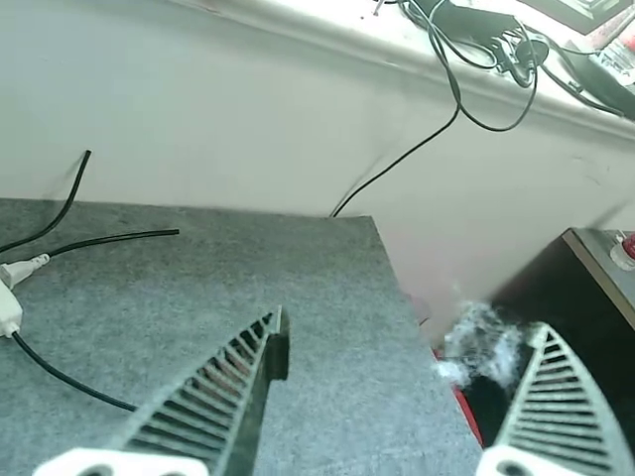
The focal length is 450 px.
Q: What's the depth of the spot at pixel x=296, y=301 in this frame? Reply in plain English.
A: Looks like 49.1 cm.
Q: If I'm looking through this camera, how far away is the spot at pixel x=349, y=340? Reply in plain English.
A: It's 48.8 cm away.
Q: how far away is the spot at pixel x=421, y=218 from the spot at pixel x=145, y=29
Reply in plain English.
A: 45.9 cm or so.
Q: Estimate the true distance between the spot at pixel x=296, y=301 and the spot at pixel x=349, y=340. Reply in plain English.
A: About 7.2 cm apart.
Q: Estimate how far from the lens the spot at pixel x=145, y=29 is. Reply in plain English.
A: About 34.2 cm.
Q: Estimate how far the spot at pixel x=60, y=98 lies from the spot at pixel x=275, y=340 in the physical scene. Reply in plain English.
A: Estimated: 35.2 cm.
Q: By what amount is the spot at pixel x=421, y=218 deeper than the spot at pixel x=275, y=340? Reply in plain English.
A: The spot at pixel x=421, y=218 is farther by 56.6 cm.
